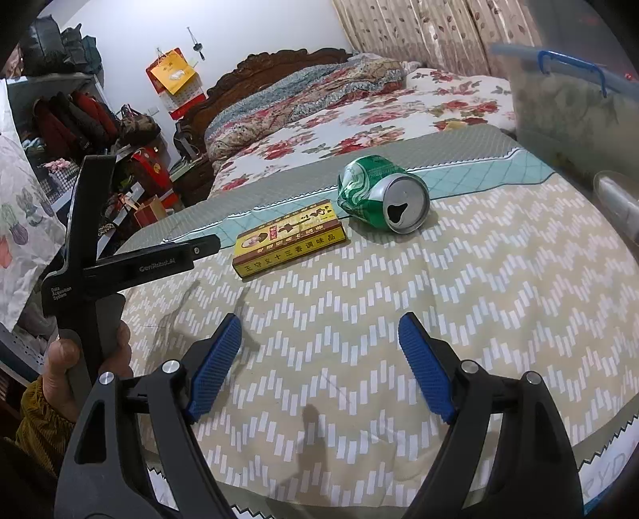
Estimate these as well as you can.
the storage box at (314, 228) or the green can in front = the green can
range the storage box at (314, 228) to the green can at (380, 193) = 7.6cm
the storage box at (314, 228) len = 11.9cm
